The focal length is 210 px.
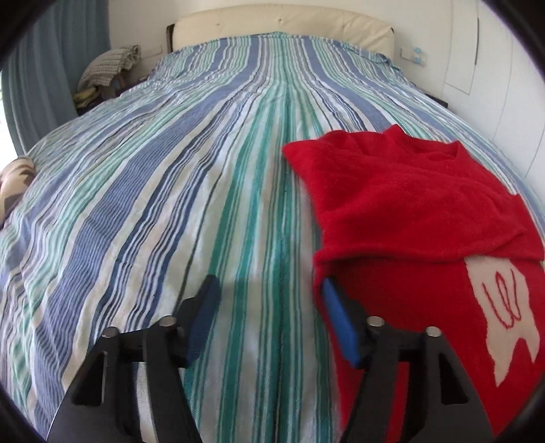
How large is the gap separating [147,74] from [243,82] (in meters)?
1.642

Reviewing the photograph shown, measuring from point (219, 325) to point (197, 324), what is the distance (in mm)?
26

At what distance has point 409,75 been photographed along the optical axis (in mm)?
1128

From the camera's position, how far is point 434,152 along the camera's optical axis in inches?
8.53

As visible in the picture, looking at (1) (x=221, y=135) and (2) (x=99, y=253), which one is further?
(1) (x=221, y=135)

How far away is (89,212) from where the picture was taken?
154 millimetres

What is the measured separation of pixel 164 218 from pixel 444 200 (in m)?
0.238

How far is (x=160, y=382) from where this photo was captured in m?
0.043

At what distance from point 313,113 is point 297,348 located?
0.326 meters

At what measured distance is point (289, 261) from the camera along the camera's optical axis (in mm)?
127

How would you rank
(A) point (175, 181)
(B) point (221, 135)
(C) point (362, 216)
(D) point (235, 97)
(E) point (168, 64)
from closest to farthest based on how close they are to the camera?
(C) point (362, 216), (A) point (175, 181), (B) point (221, 135), (D) point (235, 97), (E) point (168, 64)

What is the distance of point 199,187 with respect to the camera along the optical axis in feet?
0.569

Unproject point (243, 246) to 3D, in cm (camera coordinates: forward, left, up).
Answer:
(13.4, 1.7, -1.3)

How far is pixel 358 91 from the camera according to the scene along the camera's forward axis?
0.522m

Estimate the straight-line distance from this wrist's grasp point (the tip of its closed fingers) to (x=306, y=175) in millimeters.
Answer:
85

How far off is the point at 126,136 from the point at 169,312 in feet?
1.076

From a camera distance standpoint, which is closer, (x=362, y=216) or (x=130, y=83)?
(x=362, y=216)

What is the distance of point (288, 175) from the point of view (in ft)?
0.603

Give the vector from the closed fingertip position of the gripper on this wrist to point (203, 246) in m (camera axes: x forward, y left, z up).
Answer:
(0.003, 0.043, 0.022)

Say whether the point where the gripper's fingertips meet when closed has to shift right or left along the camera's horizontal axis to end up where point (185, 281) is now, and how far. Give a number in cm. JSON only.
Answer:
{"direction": "left", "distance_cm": 5.0}

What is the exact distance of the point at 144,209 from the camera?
0.513 feet

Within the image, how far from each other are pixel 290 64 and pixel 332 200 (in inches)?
40.00

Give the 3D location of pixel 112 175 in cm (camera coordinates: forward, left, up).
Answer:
(19.3, 18.6, 6.1)

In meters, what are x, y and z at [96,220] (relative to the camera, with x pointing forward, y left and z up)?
(0.147, 0.161, 0.005)

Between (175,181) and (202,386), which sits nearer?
(202,386)

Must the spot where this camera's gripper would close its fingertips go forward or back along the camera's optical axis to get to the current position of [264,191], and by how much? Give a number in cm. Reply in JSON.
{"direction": "forward", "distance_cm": 3.9}

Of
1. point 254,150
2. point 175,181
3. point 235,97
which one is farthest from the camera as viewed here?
point 235,97
